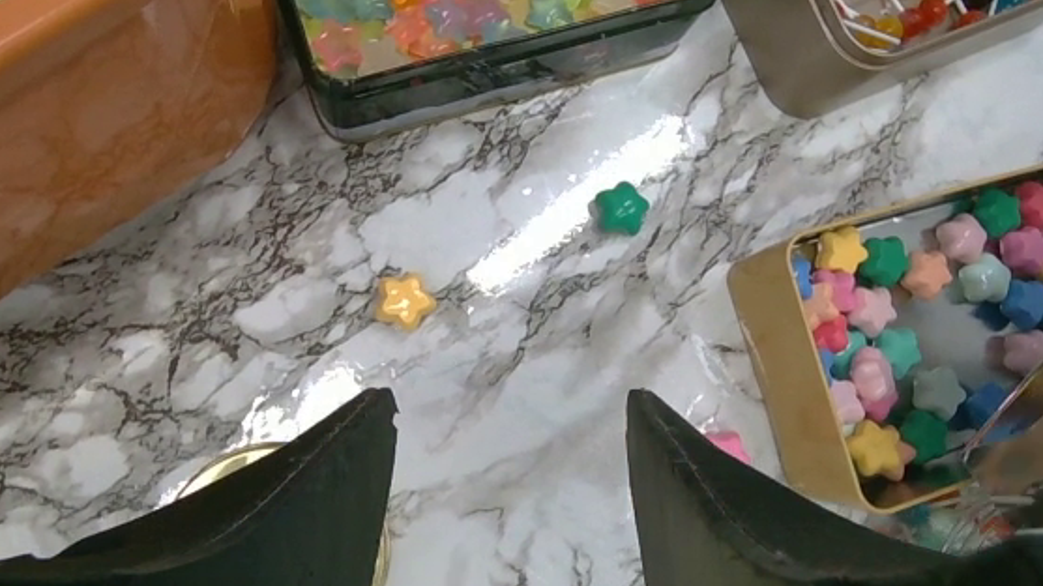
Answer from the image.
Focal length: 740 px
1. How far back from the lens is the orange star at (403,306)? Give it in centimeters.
The camera is 28.7 centimeters from the orange star at (403,306).
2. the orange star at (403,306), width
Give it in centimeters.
About 2.0 centimeters.
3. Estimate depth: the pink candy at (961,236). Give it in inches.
That's 13.4 inches.
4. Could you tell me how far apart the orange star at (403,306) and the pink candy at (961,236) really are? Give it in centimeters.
The distance is about 25.9 centimeters.
